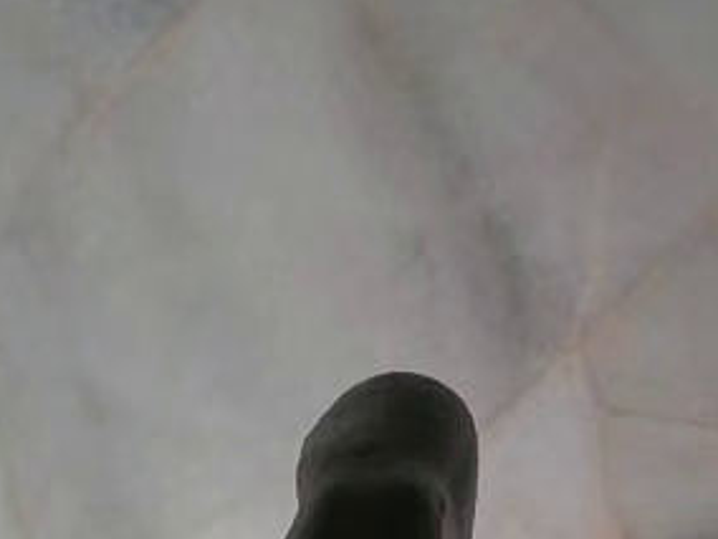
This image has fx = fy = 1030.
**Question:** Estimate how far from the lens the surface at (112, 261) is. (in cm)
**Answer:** About 66.7 centimeters.

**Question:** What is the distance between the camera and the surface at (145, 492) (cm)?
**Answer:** The camera is 66.3 centimeters from the surface at (145, 492).

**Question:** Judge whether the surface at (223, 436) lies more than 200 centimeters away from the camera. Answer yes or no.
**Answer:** No

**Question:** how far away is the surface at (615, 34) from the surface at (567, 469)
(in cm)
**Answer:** Roughly 25.3 centimeters in a straight line.

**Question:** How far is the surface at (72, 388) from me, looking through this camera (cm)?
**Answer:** The depth is 67.5 centimeters.

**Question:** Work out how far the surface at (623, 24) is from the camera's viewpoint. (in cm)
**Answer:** Around 58.1 centimeters.

